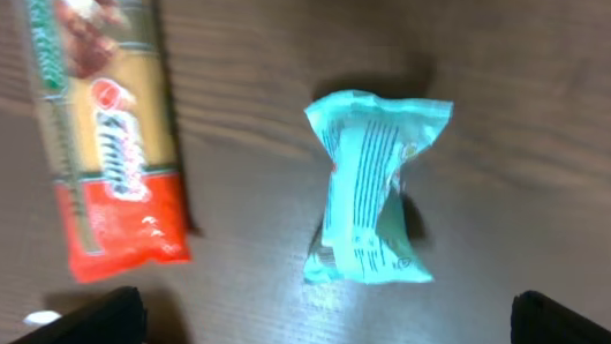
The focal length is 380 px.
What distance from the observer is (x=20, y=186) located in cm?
29.1

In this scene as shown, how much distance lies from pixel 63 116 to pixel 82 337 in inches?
8.28

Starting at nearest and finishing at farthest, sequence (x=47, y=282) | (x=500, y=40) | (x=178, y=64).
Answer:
(x=500, y=40), (x=178, y=64), (x=47, y=282)

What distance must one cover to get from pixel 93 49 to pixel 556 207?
305 millimetres

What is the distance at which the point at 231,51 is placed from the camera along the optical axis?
0.822ft

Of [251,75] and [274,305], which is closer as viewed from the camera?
[251,75]

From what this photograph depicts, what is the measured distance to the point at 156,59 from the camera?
9.65 inches

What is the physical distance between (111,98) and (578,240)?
31.0 cm

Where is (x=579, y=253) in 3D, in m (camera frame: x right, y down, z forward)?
(0.181, 0.054, 0.233)

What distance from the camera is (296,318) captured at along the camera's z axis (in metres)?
0.27

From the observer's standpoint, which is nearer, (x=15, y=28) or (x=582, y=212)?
(x=582, y=212)

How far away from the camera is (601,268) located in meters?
0.23

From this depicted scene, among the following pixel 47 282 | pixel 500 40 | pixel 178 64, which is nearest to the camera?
pixel 500 40

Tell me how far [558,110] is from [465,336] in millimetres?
164

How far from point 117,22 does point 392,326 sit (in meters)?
0.27

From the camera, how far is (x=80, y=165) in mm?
246

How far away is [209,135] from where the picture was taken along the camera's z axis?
26.2 cm

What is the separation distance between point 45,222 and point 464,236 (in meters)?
0.31

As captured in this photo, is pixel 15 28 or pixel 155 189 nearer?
pixel 155 189

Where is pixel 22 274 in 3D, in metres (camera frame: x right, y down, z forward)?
(-0.221, 0.080, 0.303)

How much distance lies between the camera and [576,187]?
0.747ft

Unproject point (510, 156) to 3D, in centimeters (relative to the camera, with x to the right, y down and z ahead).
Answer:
(13.1, -1.0, 23.2)

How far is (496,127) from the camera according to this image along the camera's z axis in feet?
0.76
